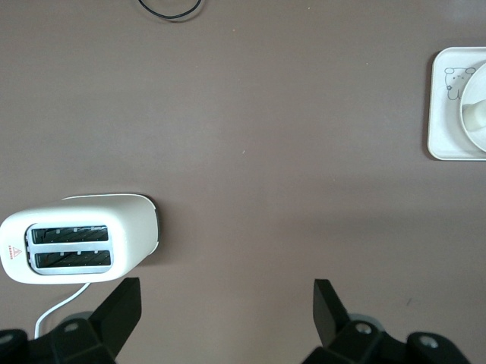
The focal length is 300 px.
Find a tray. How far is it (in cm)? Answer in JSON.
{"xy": [448, 114], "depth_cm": 58.9}
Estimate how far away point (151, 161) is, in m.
0.619
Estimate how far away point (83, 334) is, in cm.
10.1
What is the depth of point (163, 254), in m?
0.638
